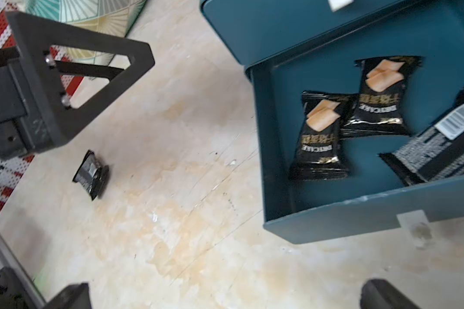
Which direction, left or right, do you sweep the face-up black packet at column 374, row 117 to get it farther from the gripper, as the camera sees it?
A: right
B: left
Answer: A: right
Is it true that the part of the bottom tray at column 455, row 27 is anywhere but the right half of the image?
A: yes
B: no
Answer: B: no
